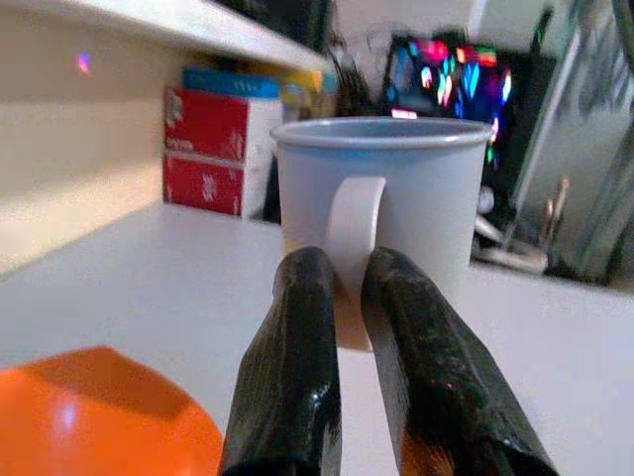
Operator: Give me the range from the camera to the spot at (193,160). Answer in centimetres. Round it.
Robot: ~70 cm
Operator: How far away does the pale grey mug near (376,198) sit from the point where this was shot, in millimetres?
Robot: ~103 mm
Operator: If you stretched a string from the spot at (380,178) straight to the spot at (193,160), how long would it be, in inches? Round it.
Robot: ~25 in
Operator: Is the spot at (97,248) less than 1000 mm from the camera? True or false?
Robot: true
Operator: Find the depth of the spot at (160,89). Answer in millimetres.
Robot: ~661 mm
